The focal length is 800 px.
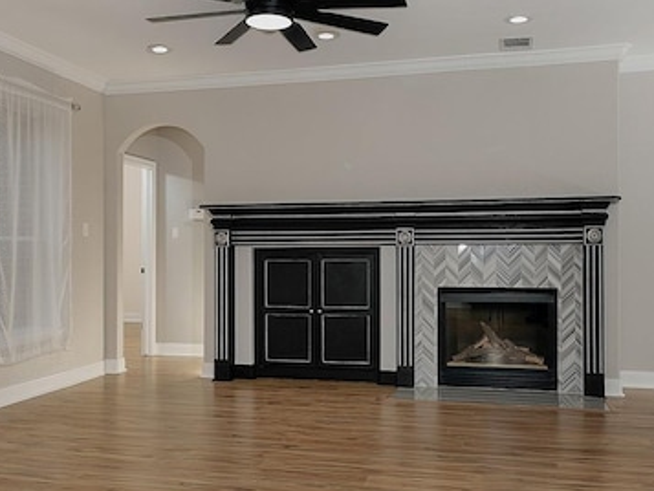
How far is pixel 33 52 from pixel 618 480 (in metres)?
4.76

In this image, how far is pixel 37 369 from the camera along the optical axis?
5.89 m

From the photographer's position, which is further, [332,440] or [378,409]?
[378,409]

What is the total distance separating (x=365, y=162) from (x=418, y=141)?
456 millimetres

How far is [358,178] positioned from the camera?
22.2ft

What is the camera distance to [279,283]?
679 centimetres

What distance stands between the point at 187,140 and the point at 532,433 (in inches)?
191

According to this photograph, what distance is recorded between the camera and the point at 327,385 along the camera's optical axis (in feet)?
21.5

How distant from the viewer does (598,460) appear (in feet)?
14.0

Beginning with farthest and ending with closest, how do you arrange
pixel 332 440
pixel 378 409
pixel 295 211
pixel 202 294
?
pixel 202 294
pixel 295 211
pixel 378 409
pixel 332 440

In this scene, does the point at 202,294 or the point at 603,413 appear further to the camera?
the point at 202,294

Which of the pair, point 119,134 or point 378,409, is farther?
point 119,134

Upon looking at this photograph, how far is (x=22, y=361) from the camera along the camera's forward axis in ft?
18.3

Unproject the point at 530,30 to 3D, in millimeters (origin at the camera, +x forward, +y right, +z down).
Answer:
(5789, 1389, -1489)

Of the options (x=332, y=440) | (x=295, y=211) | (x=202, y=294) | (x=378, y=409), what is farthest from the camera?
(x=202, y=294)

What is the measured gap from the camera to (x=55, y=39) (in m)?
5.56

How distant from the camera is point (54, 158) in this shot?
19.2 ft

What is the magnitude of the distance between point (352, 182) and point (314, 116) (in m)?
0.65

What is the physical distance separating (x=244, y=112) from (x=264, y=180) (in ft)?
2.02

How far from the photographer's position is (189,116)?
7.01 metres

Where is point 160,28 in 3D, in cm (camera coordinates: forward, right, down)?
(539, -114, -148)

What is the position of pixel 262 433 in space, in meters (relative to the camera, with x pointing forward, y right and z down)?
(4.69, -0.38, 1.12)

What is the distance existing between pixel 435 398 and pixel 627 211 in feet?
7.41
